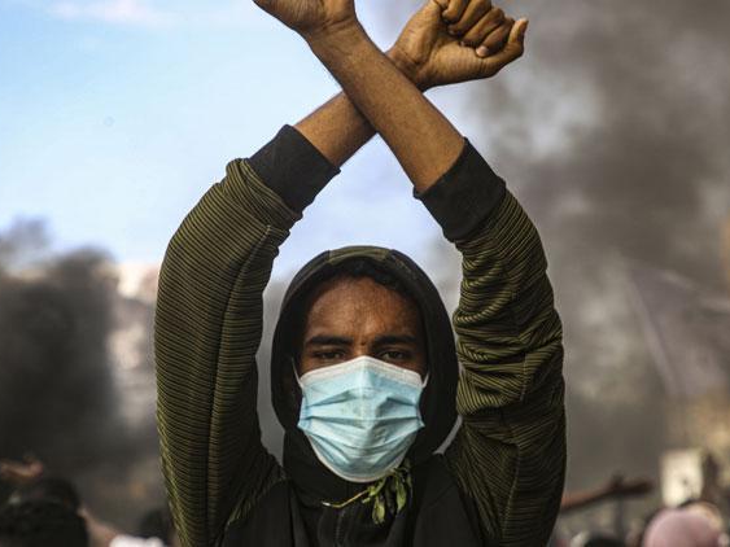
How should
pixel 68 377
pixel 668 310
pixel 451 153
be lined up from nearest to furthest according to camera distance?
pixel 451 153 → pixel 68 377 → pixel 668 310

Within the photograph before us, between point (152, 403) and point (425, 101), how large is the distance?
25761 mm

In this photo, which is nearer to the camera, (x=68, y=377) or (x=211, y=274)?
(x=211, y=274)

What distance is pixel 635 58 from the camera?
40.6m

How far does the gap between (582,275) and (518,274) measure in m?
36.2

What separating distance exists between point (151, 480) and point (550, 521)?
25881 mm

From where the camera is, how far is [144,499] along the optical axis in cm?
2757

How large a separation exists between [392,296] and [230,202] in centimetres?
39

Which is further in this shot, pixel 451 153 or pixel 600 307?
pixel 600 307

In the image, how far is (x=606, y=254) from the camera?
38.2m

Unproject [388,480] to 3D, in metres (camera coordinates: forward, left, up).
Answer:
(2.44, -0.04, -0.36)

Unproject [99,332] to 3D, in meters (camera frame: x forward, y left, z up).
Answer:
(27.12, 5.10, -1.13)

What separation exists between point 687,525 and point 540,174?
112ft

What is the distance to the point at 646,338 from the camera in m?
37.8

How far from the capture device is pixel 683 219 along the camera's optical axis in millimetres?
38387

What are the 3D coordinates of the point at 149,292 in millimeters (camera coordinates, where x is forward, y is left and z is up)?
(28791, 4386, -383)

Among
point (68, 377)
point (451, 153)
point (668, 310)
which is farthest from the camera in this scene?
point (668, 310)

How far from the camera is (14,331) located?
2493 centimetres

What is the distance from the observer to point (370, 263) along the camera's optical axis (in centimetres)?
248

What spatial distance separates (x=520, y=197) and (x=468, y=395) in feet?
124

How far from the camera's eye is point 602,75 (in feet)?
135

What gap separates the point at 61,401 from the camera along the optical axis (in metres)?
25.3

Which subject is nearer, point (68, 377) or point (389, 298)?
point (389, 298)
